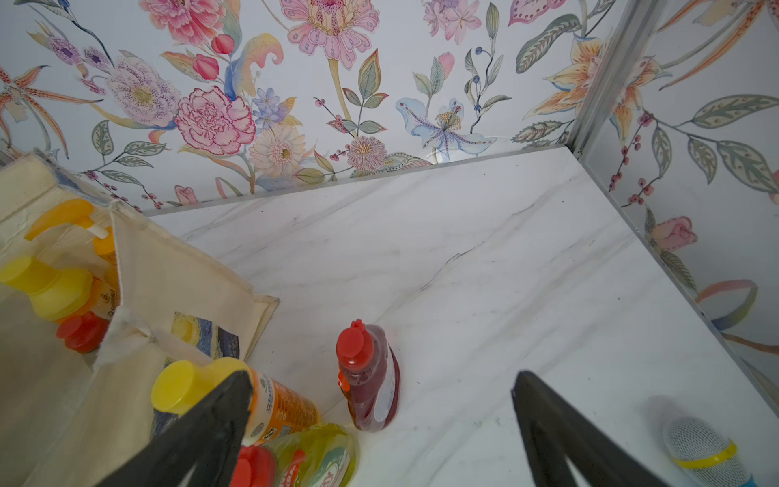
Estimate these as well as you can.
> Which way is the toy microphone seen at (704, 451) from the fingertips, left or right, and how far? A rough figure will do. Don't use digits.
twelve inches right
> Which way is the red cap seen at (82, 331) from the fingertips, left or right, and how far? A rough figure will do. Don't use digits.
eleven inches left
> Depth reading at the red cap seen at (82, 331)? A rough figure will do. Don't use digits.
ten inches
> How much farther forward along the approach axis is the toy microphone seen at (704, 451) than the fingertips? A rough figure will do. Don't use digits.
three inches
